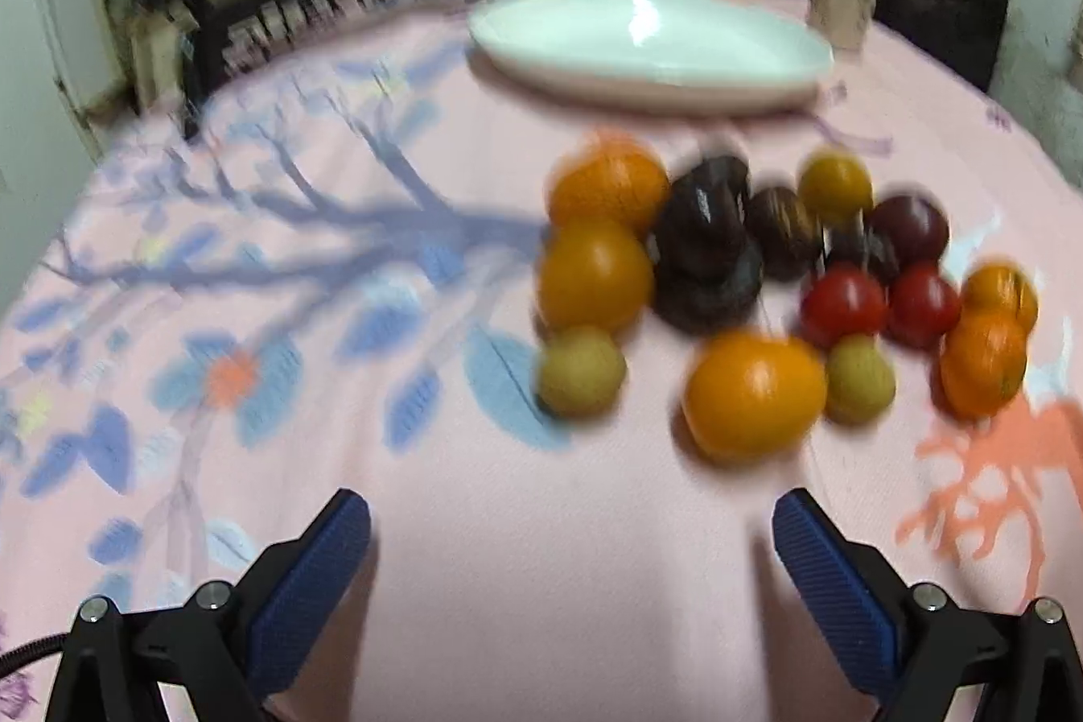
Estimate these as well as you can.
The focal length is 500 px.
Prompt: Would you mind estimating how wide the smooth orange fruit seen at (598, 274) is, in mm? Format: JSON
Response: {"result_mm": 35}

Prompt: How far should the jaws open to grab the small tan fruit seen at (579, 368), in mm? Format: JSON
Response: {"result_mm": 25}

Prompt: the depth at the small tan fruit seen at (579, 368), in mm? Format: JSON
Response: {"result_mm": 136}

